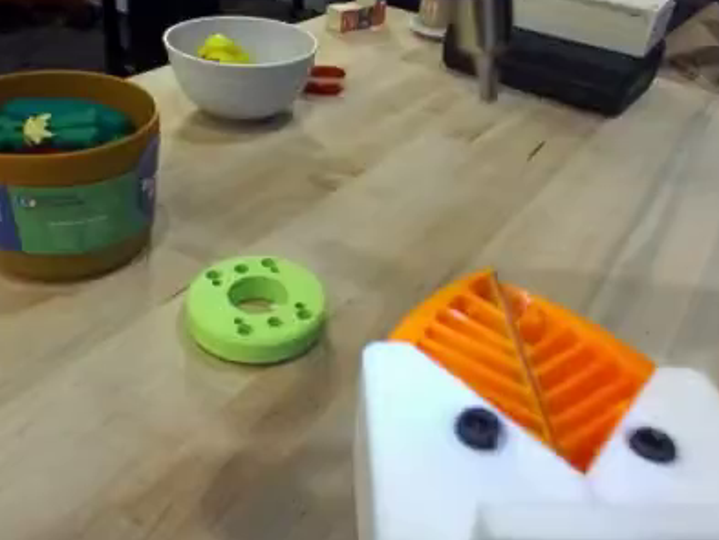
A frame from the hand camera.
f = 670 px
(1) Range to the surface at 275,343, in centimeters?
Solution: The camera is 38.7 cm from the surface at 275,343.
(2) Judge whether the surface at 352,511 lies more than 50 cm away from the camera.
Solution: no
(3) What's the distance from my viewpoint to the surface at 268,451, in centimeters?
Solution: 34.7 cm, roughly.
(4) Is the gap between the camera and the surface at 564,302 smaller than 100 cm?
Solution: yes
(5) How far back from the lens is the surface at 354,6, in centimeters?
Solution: Close to 94.3 cm.
